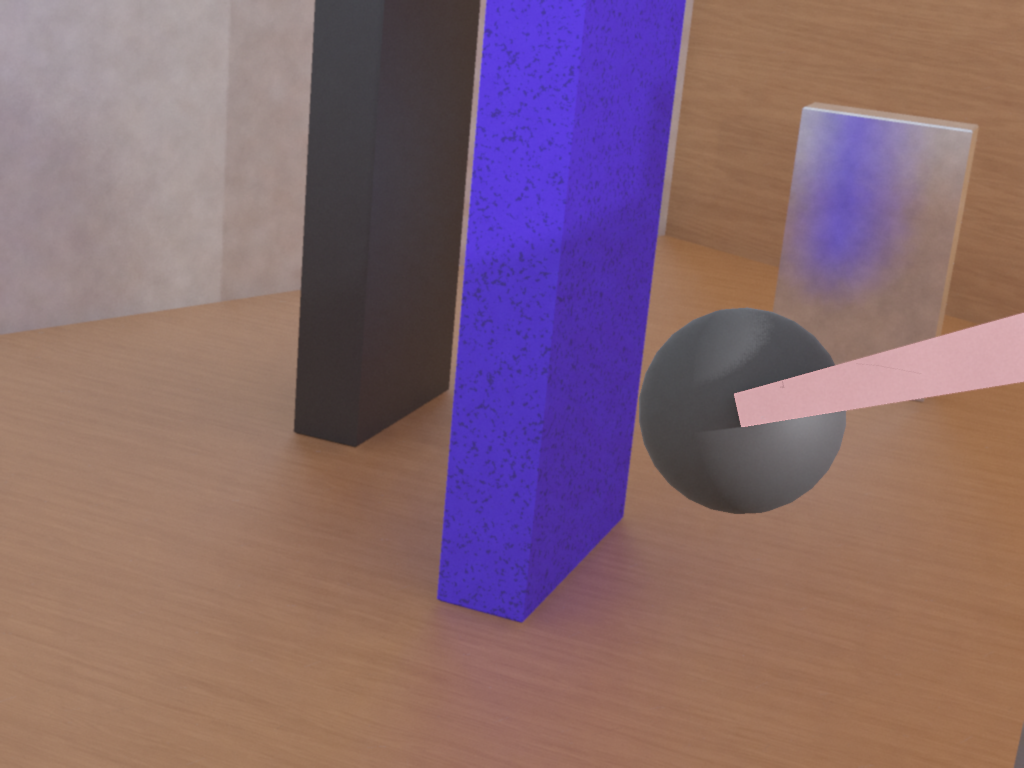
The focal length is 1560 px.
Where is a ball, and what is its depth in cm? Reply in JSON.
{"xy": [709, 420], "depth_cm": 33.7}
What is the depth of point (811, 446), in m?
0.339
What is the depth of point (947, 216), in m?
3.486
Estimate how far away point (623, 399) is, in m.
2.643
